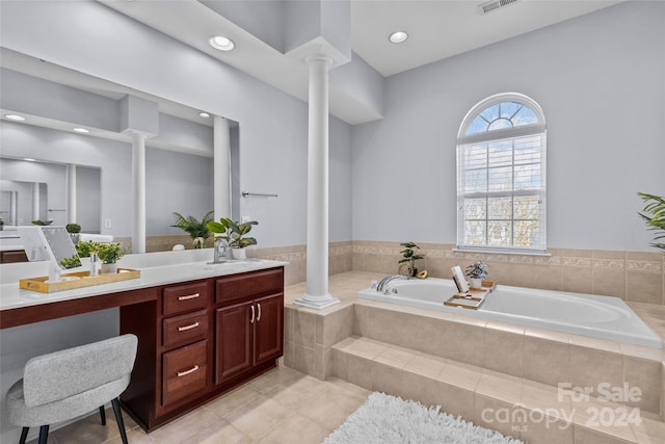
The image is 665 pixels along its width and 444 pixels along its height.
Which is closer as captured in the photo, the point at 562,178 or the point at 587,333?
the point at 587,333

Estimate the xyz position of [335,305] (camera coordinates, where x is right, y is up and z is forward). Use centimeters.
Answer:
(2, -72, 263)

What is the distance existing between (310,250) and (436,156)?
6.88 feet

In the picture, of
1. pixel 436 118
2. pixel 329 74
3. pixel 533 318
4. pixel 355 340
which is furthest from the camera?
pixel 436 118

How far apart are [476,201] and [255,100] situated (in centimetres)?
265

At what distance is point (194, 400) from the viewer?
1947 millimetres

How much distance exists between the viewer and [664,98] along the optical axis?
2555 mm

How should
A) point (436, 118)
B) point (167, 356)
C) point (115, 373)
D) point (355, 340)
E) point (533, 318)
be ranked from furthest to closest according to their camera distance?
point (436, 118)
point (355, 340)
point (533, 318)
point (167, 356)
point (115, 373)

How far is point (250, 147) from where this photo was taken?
119 inches

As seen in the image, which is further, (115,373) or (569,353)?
(569,353)

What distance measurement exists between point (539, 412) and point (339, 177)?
3232 mm

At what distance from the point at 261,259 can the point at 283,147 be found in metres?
1.28

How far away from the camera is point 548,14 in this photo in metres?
2.85

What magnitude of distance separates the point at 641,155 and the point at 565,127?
62 cm

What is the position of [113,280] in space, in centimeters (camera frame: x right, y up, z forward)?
(-121, -32, 169)

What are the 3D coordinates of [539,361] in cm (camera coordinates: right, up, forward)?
(133, -89, 195)

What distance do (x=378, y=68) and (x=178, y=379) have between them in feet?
12.6

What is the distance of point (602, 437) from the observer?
149 centimetres

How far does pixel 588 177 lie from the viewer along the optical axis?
2855mm

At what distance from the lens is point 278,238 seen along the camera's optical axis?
3.34 metres

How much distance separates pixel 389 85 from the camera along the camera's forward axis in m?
4.08

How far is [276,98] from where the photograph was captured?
130 inches

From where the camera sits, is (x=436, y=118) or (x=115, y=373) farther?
(x=436, y=118)
